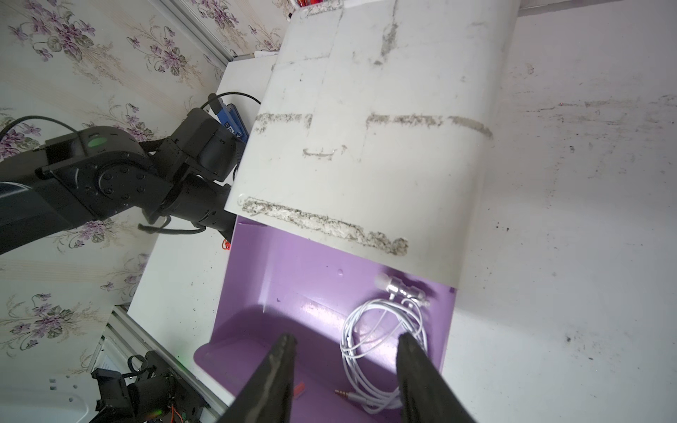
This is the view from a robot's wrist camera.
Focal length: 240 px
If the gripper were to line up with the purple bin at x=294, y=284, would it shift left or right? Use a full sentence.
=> Relative to the gripper, the purple bin is on the left.
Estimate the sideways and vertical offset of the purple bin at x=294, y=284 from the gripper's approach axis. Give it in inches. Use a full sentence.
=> Move the gripper 2 inches to the left and 3 inches down.
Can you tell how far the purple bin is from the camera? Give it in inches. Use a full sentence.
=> Seen from the camera, the purple bin lies at a depth of 10 inches.
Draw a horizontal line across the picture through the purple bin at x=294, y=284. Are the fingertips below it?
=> Yes.
